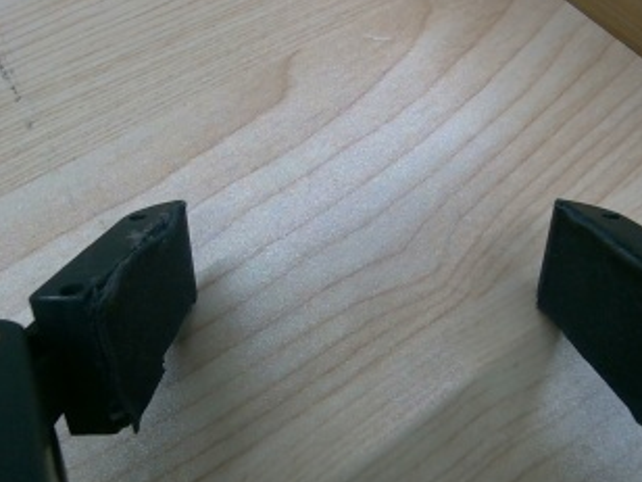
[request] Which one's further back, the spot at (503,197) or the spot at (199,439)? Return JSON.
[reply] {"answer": "spot at (503,197)"}
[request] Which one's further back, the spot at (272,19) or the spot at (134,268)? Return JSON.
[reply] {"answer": "spot at (272,19)"}
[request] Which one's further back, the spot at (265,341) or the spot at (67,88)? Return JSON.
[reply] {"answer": "spot at (67,88)"}
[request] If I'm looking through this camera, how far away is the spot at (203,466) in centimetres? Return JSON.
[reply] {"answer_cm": 8.7}
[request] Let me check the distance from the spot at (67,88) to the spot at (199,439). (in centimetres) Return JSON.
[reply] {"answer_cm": 10.1}
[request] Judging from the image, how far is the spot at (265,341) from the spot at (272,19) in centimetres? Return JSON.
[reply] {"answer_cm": 9.7}
